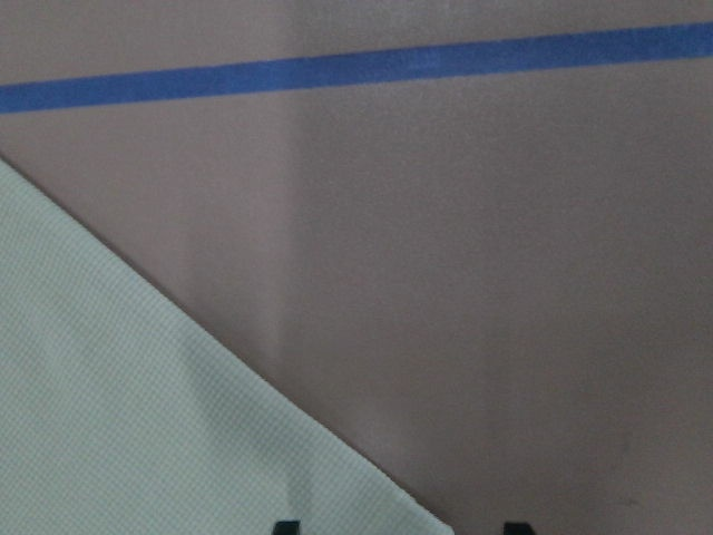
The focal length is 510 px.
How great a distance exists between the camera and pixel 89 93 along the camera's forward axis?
0.178 metres

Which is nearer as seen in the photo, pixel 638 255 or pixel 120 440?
pixel 638 255

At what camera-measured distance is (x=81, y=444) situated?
181 millimetres

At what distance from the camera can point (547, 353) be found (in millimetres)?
161

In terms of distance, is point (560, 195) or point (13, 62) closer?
point (560, 195)

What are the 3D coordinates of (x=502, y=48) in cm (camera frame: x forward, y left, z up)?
(16.0, -4.5, 6.7)

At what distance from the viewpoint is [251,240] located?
6.77 inches

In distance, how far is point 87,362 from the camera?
0.590 ft

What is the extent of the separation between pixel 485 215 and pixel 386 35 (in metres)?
0.066

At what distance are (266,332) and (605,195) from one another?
0.116m

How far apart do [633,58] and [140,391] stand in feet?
0.628

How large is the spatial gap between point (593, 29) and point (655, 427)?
0.403ft

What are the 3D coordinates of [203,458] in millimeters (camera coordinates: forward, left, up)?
(176, 53, -66)

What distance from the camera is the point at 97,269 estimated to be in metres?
0.177

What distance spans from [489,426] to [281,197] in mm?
100

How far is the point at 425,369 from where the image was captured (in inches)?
6.53

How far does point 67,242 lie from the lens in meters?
0.178

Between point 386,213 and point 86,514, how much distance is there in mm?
150

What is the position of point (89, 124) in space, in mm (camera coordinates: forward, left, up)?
(178, 93, 49)

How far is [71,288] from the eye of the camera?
0.180 meters
